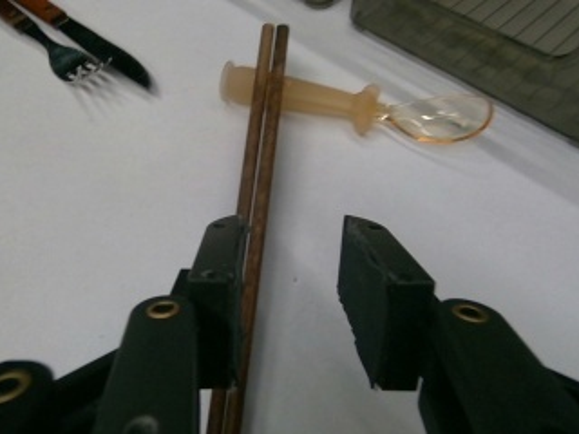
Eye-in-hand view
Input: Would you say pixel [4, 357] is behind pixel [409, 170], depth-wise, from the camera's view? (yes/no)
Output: No.
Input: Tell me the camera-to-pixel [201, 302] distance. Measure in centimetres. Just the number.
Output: 7.1
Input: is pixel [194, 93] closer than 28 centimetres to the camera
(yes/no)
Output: Yes.
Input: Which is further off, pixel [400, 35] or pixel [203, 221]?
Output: pixel [400, 35]
